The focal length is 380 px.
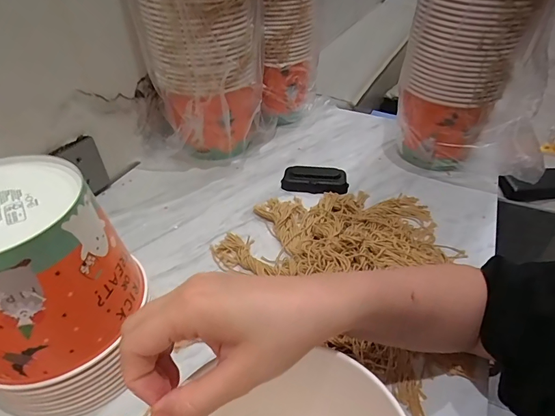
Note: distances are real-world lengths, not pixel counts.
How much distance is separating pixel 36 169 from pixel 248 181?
33.7 cm

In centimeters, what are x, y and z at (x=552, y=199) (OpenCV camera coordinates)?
(53.3, -1.7, 70.4)

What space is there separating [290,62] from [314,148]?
0.16 metres

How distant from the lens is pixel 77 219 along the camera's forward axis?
0.986 feet

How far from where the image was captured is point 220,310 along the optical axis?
21.4 centimetres

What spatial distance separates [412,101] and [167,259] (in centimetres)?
44.0

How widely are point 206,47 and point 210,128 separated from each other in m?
0.13

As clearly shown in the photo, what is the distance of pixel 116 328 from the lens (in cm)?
34.7

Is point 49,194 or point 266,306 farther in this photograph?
point 49,194

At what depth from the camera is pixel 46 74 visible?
523mm

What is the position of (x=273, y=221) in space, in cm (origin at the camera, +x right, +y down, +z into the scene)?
(-0.5, 2.1, 56.5)

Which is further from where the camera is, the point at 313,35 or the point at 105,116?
the point at 313,35

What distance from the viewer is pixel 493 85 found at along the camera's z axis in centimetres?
54.4

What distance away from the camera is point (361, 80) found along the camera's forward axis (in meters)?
1.41

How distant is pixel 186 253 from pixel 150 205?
0.13 metres

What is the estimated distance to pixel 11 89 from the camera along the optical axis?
491 millimetres

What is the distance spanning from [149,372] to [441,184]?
0.55m

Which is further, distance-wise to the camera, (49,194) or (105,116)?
(105,116)

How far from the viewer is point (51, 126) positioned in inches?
21.35

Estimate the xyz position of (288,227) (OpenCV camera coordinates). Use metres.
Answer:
(0.017, 0.028, 0.542)

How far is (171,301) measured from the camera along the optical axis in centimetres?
22.3

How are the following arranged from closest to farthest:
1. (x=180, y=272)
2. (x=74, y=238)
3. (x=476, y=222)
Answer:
(x=74, y=238) < (x=180, y=272) < (x=476, y=222)

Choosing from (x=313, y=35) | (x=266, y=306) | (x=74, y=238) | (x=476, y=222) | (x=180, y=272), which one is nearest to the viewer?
(x=266, y=306)
